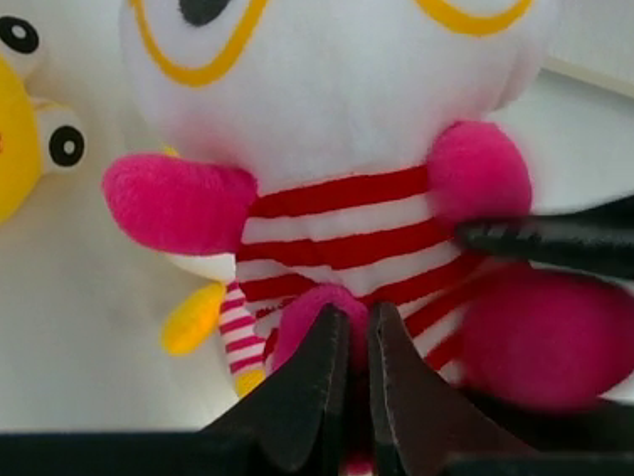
Estimate depth: the surface at (269, 327). Measure in inches. 6
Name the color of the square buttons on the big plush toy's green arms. The big plush toy's arms are pink, not green, and no square buttons are visible on them.
How far apart, point to point, are the surface at (56, 271) and the spot near (338, 84)? Measure in inches. 13
Checking: how far is the spot near (338, 84) from my camera right now? Measure in inches. 5
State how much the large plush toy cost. Can't tell from the photo
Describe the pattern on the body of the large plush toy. Red and white horizontal stripes
I need to know: is the surface at (5, 409) over 10 inches from the camera? Yep.
